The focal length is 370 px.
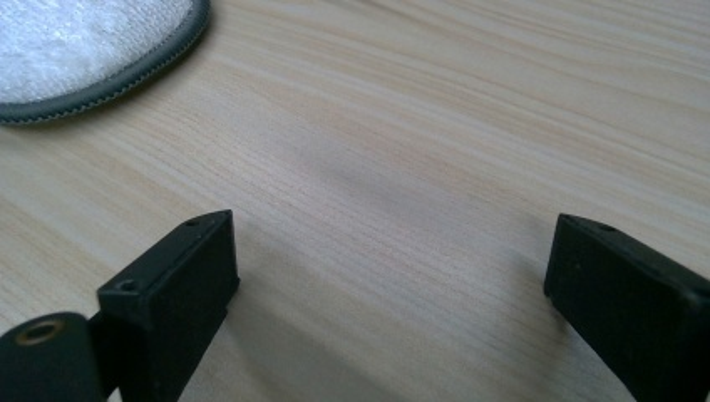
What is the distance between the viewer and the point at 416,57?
143 mm

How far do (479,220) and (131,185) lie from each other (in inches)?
4.37

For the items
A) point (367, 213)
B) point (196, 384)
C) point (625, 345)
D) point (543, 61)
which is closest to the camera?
point (625, 345)

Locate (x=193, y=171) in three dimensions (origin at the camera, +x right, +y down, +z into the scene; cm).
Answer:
(-5.3, -1.0, 11.9)

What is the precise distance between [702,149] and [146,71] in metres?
0.20

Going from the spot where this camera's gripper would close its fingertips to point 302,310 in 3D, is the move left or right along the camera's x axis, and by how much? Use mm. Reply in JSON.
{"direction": "left", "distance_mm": 23}

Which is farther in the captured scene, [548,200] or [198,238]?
[548,200]

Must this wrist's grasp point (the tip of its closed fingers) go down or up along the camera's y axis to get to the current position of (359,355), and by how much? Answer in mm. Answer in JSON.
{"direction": "down", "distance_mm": 33}

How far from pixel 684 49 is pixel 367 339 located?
168 mm

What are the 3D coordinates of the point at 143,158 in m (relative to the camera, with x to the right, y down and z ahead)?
(-0.071, -0.014, 0.122)

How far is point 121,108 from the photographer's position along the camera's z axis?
13.3 cm

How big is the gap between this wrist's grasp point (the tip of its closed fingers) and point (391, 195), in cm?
0.9

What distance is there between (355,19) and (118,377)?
0.488 ft

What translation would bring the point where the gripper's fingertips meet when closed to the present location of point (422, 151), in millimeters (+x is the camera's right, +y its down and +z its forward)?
(14, -23, 10)

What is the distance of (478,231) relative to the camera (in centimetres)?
10.9

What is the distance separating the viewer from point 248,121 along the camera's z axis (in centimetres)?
12.9

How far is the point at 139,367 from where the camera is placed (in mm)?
57

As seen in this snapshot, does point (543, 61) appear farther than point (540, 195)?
Yes

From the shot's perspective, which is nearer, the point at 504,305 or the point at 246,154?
the point at 504,305

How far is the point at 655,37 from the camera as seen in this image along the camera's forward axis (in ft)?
0.49

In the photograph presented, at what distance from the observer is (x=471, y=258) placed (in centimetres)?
10.5

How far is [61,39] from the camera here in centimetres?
14.1

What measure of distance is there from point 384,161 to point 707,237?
0.10m

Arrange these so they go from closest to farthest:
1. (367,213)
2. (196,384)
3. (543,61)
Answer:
(196,384) < (367,213) < (543,61)

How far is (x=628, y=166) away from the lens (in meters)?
0.12

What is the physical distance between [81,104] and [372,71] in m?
0.10

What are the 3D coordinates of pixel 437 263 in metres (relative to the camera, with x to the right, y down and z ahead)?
(0.024, 0.018, 0.104)
